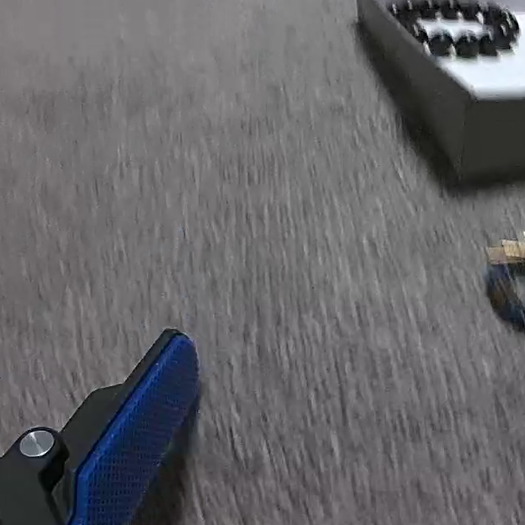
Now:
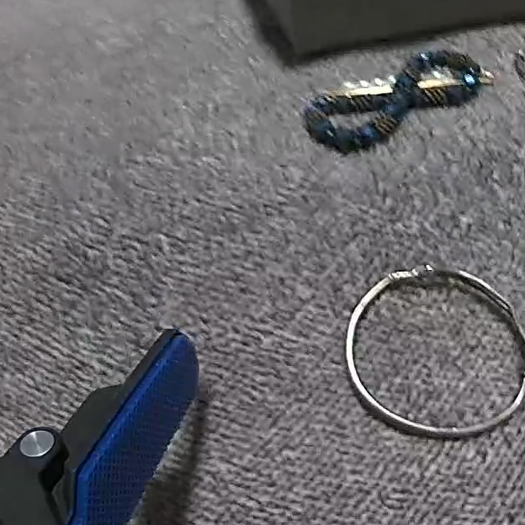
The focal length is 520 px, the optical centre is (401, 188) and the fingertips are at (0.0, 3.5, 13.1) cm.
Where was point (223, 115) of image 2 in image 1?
[385, 263]
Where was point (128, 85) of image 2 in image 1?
[254, 186]
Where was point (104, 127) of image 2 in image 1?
[227, 248]
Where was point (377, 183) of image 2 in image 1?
out of view
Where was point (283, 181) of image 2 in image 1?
[474, 377]
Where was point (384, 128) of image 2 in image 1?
out of view
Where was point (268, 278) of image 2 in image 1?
[454, 487]
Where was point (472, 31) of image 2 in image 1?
out of view
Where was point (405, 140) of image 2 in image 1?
out of view
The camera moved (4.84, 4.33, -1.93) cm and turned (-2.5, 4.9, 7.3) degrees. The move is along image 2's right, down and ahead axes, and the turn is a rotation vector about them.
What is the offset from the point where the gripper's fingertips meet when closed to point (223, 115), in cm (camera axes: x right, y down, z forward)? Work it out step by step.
Match in image 1: (385, 263)
Lens distortion: small
With the camera's turn undone = (385, 263) rotated by (2.5, -4.9, -7.3) degrees = (349, 245)
Parallax in y = 245 - 115 = 130 px
Pixels from centre = 245 - 188 = 57 px
Depth = (focal length · move down - pixels from centre · move ahead) / parallax = (520 · 4.33 - 57 · (-1.93)) / 130 = (2251.6 - (-110.01)) / 130 = 2361.61 / 130 = 18.2 cm
Right of the camera ≈ -6.5 cm
Down from the camera ≈ -2.7 cm
From the fingertips = (right, down, depth) - fingertips = (-6.5, -2.7, 18.2) - (0.0, 3.5, 13.1) = (-6.5, -6.2, 5.1) cm
Between the fingers? no
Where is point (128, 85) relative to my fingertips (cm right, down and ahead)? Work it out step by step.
Match in image 1: (254, 186)
Lens distortion: too large to triangulate
Estimated depth ≈ 20.0 cm
Right of the camera ≈ -11.8 cm
Down from the camera ≈ -4.5 cm
From the fingertips = (right, down, depth) - fingertips = (-11.8, -4.5, 20.0) - (0.0, 3.5, 13.1) = (-11.8, -8.0, 6.9) cm
Between the fingers? no
